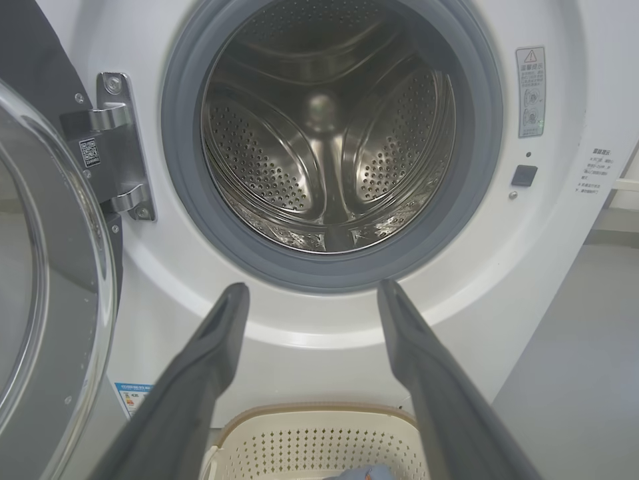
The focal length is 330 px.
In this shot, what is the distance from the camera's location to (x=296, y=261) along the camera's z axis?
1.310 ft

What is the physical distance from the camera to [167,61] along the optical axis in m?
0.259

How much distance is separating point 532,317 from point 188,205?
1.413ft

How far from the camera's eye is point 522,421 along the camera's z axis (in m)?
0.575

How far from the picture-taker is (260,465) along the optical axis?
0.457 metres

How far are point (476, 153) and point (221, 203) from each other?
26.8 centimetres

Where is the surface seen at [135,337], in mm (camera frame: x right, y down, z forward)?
(-219, 116, 389)

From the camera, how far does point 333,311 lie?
409 mm

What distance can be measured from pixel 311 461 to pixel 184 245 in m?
0.359

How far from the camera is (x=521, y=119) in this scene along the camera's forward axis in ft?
0.975

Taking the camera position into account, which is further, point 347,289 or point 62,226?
point 347,289

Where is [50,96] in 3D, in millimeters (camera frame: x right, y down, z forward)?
(-174, -92, 201)

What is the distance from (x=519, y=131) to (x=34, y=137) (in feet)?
1.182

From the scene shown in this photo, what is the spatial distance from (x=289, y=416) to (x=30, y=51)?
442 mm

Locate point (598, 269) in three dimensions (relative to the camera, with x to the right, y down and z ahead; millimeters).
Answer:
(903, 97, 1027)

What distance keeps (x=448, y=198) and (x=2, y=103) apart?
35.2cm

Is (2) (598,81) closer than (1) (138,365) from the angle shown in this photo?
Yes

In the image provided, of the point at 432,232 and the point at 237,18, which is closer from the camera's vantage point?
the point at 237,18

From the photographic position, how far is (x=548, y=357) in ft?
2.317

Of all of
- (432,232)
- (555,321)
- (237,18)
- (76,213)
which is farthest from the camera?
(555,321)

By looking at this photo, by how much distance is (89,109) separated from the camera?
0.765 ft

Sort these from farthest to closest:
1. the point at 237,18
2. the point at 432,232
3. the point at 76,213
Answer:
the point at 432,232 > the point at 237,18 > the point at 76,213

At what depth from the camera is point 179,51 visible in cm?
25.2
